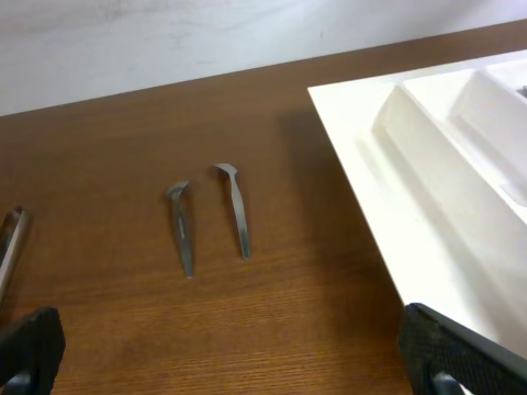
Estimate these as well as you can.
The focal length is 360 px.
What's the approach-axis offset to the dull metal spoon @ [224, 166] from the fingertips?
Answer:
29.4 centimetres
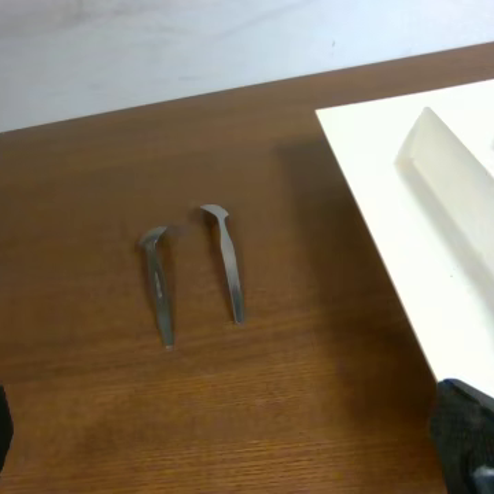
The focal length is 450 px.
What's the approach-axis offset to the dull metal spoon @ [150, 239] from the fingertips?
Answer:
26.8 centimetres
